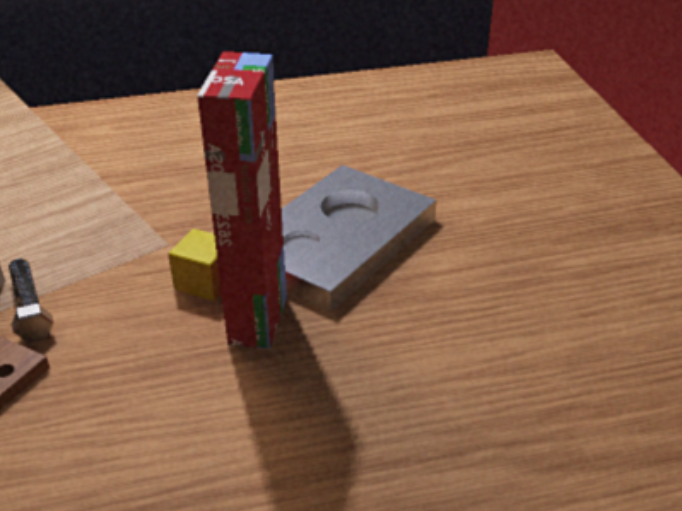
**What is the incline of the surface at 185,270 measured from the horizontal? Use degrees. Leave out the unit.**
90

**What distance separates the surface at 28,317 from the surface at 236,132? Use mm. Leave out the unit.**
219

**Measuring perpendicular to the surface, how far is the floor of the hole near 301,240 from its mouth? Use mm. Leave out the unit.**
5

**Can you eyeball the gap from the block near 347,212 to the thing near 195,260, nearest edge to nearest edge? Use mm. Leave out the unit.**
6

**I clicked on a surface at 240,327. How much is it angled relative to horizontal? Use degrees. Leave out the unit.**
90

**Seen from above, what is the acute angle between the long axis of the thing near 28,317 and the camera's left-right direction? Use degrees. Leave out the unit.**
68

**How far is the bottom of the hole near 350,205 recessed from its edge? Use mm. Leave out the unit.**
14

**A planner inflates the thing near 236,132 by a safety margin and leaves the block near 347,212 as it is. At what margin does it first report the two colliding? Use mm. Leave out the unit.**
5

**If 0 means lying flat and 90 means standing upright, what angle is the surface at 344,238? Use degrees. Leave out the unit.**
0

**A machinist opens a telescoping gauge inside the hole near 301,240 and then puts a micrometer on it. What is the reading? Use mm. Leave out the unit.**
29

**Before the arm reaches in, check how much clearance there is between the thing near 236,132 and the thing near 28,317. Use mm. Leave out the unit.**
125

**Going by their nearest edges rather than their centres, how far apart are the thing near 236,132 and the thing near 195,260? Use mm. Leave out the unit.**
17

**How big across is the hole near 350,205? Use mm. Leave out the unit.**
49

